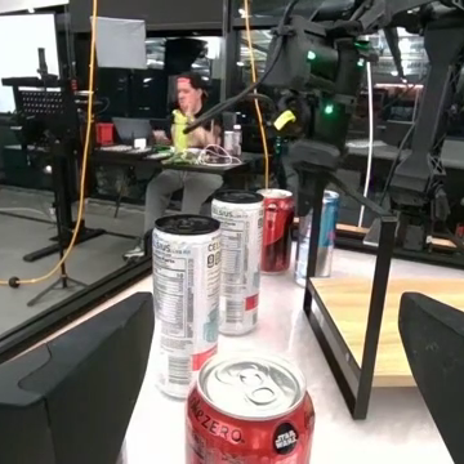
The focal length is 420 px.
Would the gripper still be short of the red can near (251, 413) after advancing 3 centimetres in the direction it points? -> Yep
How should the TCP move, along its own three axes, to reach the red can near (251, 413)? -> 0.2 centimetres left, 9.9 centimetres down, 6.9 centimetres forward
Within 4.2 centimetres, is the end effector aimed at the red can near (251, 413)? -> Nope
